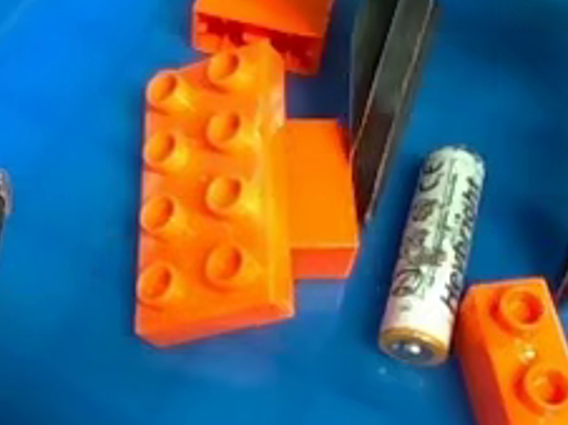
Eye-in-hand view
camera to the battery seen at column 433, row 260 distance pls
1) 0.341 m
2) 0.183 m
2
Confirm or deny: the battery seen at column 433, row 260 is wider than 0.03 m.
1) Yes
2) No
2
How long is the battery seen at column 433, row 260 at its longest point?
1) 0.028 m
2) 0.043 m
2
